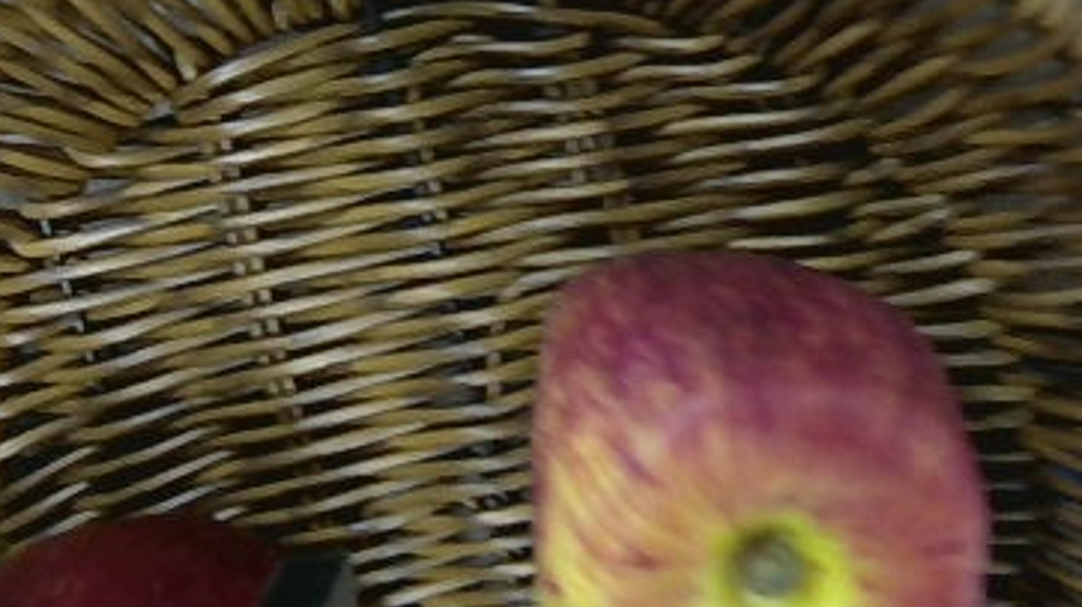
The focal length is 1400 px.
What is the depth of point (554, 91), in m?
0.231
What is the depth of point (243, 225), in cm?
23.7
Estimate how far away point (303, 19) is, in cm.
23.0
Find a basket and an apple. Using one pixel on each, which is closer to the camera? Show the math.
Basket: pixel (186, 186), depth ≈ 23.8 cm
Apple: pixel (763, 527), depth ≈ 17.7 cm
Depths: 17.7 < 23.8
Closer to the camera: apple
